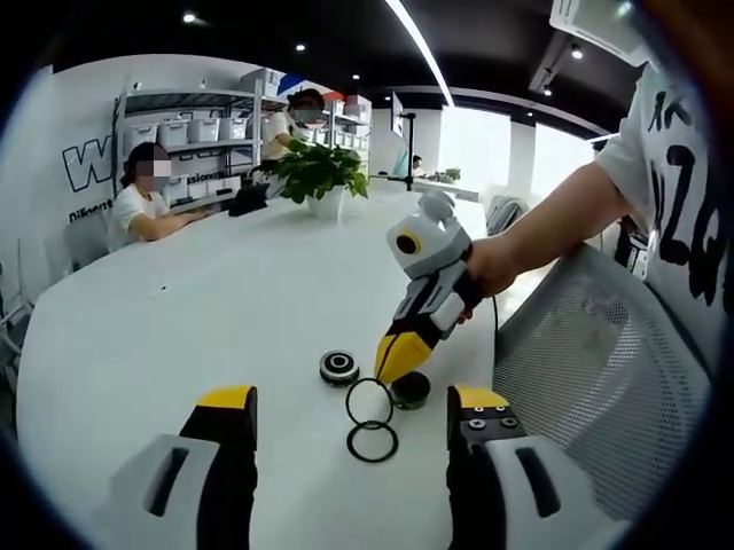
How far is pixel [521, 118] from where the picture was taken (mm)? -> 3517
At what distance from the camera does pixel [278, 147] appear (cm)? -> 125.8
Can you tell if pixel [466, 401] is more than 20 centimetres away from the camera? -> No
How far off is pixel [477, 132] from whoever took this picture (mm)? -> 4094
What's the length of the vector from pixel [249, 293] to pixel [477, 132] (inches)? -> 218.3
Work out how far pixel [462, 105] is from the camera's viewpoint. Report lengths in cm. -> 394.3
